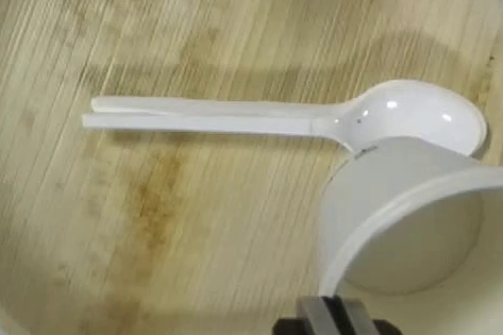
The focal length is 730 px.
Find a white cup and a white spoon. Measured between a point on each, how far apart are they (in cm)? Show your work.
White cup: at (481, 252), depth ≈ 25.4 cm
White spoon: at (400, 109), depth ≈ 30.1 cm
Gap in the image plane ≈ 6.2 cm
Depth gap = 30.1 - 25.4 = 4.7 cm
Total distance = √(gap in the image plane² + depth gap²) = √(6.2² + 4.7²) = 7.8 cm
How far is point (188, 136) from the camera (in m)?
0.321
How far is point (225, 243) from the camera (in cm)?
33.7
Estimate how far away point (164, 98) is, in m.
0.315
